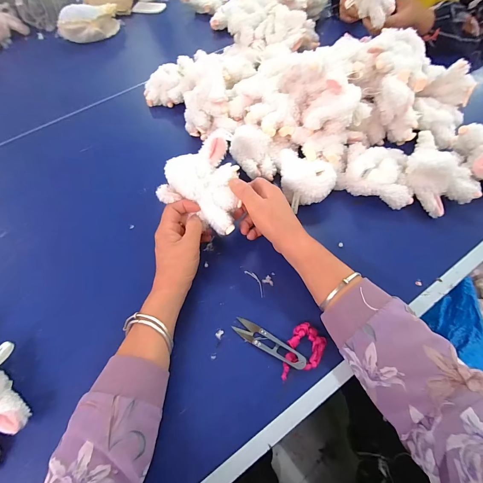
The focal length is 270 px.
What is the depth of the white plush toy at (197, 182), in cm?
37.5
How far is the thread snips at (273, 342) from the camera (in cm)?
35.2
